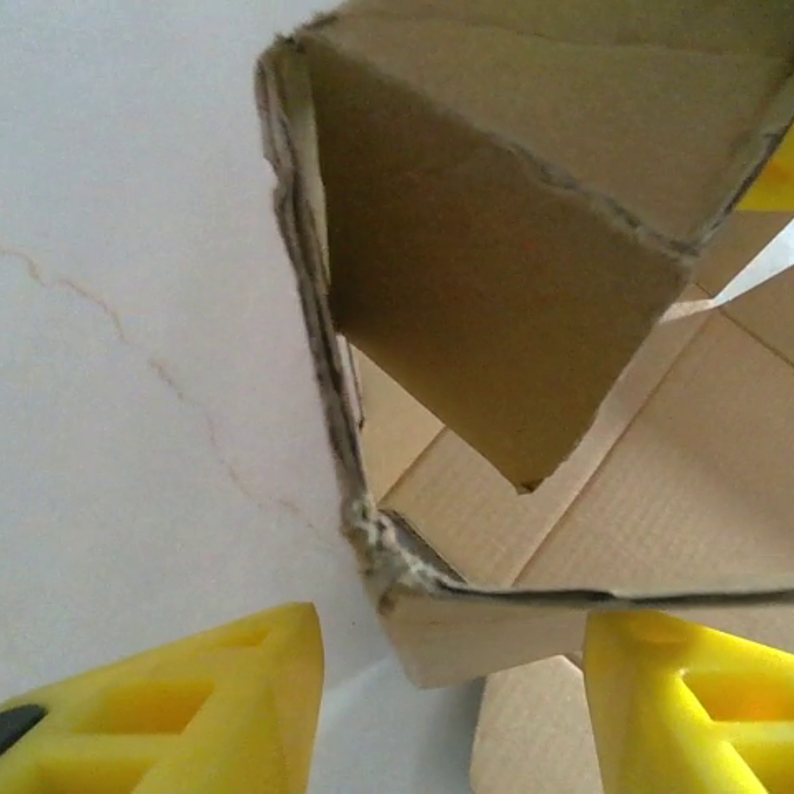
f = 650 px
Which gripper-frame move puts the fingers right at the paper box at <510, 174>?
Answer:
0.5 cm to the right, then 6.4 cm up, then 0.6 cm back
